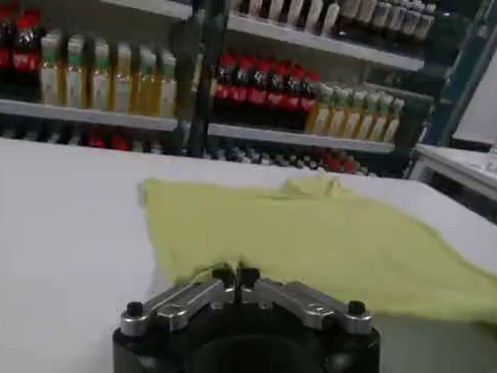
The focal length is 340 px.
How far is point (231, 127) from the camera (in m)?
1.212
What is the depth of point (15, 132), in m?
1.162
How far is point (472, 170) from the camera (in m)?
1.156
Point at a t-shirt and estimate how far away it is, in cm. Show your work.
Location: (336, 248)
Opposite edges: (147, 213), (481, 267)
Size in pixels = √((481 − 147)² + (267 − 213)²) = 338 px
Actual size ≈ 54.0 cm
Distance from the camera = focal length × actual size ÷ size in pixels = 340 × 54.0 ÷ 338 = 54.3 cm
